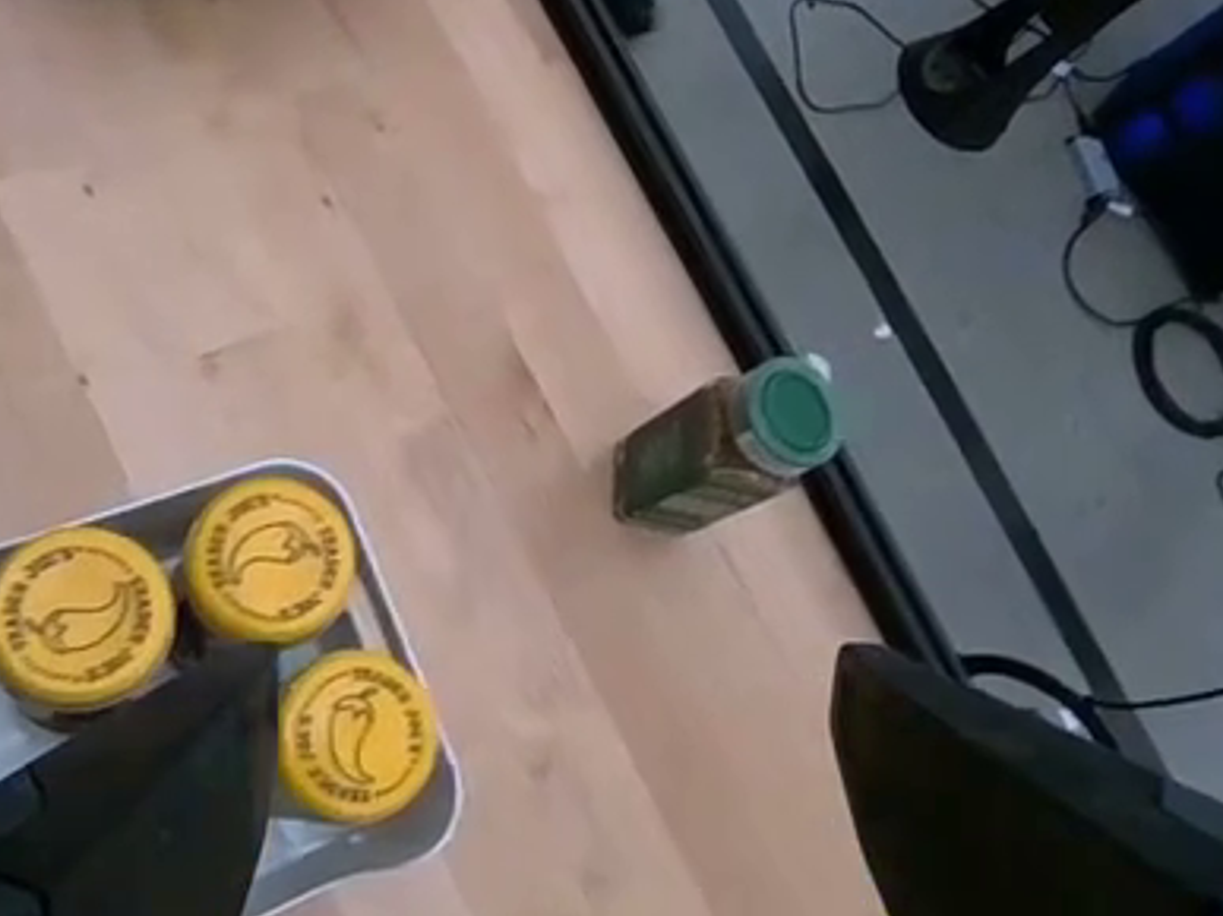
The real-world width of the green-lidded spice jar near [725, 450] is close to 2.1 inches.
